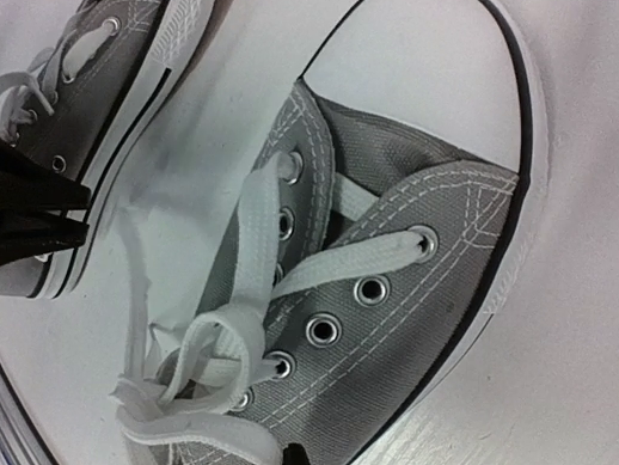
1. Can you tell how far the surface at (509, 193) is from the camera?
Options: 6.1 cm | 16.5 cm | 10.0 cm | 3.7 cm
10.0 cm
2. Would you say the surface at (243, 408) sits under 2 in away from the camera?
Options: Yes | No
No
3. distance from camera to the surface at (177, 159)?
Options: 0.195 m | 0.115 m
0.195 m
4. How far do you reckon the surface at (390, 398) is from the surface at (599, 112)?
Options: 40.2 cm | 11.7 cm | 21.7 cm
11.7 cm
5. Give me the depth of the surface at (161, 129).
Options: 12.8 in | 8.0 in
8.0 in
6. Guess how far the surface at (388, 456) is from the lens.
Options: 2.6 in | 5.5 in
5.5 in
